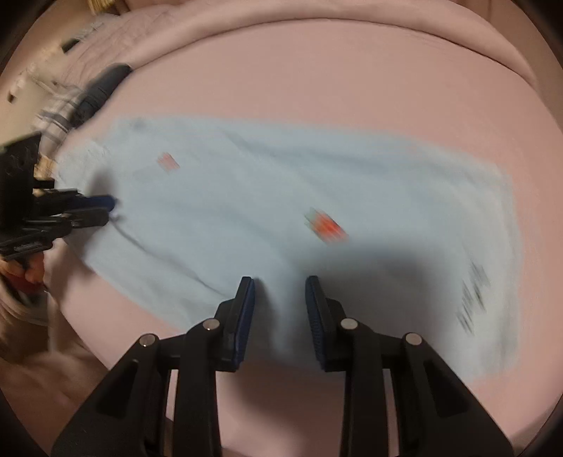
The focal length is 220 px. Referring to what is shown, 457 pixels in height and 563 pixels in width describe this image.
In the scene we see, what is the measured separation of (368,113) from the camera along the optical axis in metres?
0.170

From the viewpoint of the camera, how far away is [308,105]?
0.182m

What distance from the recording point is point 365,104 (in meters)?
0.174

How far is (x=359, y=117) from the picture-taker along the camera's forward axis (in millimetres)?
169

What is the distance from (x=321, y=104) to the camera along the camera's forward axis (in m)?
0.181

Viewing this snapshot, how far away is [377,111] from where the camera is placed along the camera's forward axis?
169 millimetres

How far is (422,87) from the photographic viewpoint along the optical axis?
0.562ft

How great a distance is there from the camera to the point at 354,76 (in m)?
0.192

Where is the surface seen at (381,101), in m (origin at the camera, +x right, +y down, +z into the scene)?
(0.103, -0.132, 0.173)

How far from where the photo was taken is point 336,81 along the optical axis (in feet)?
0.629
